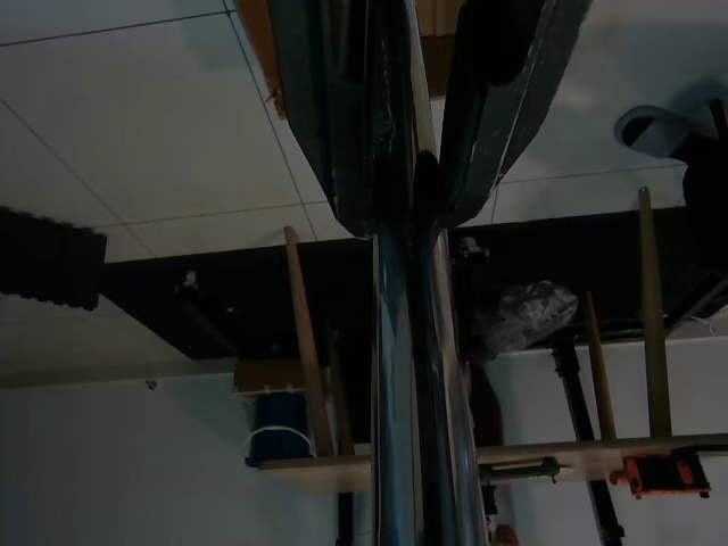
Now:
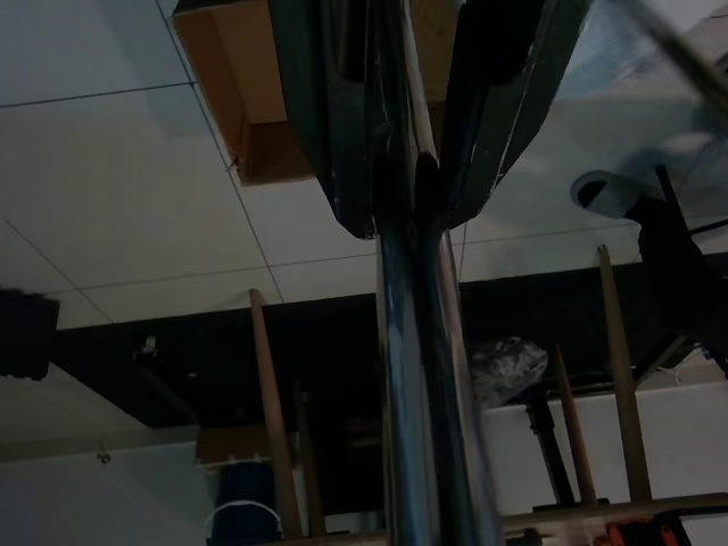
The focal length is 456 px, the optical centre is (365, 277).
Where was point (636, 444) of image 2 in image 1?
[661, 385]
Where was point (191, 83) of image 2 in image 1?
[228, 12]
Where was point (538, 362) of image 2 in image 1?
[568, 306]
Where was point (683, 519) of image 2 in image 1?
[700, 455]
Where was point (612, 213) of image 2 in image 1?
[657, 152]
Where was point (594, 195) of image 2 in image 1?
[639, 132]
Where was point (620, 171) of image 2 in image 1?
[671, 106]
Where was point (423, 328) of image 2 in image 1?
on the gripper
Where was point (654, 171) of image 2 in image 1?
[709, 106]
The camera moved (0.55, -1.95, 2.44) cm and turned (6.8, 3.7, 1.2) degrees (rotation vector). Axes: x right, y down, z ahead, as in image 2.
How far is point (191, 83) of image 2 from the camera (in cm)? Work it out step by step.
Match in image 1: (228, 12)
Lens distortion: small
Corrected for the turn = (228, 12) rotated by (-6.8, -3.7, -1.2) degrees = (200, 78)
Shift in x = 200 − 191 = 9 px, too small to triangulate
Estimated depth ≈ 80.7 cm
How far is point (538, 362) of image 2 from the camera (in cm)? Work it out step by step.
Match in image 1: (568, 306)
Lens distortion: small
Corrected for the turn = (568, 306) rotated by (-6.8, -3.7, -1.2) degrees = (537, 356)
Shift in y = 356 − 362 = -6 px, too small to triangulate
Estimated depth ≈ 161.1 cm
